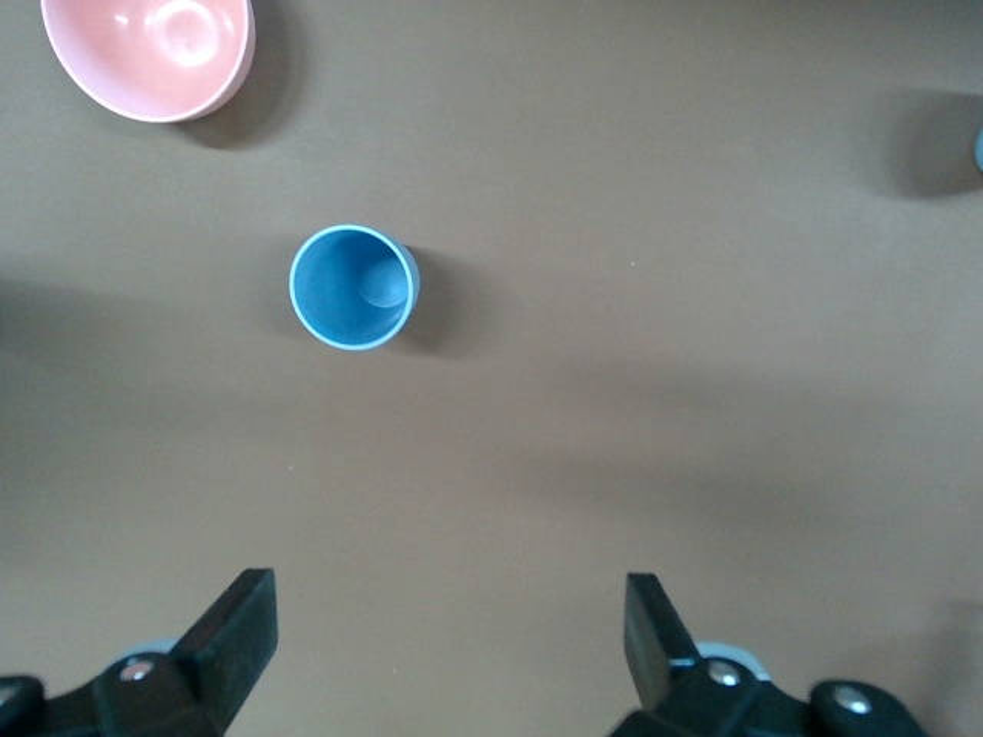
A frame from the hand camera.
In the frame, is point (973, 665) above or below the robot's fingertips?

below

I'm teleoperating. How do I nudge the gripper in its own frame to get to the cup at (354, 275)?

left 98 millimeters, up 99 millimeters, forward 321 millimeters

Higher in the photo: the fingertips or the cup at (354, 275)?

the cup at (354, 275)

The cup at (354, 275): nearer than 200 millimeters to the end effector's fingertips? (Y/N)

N

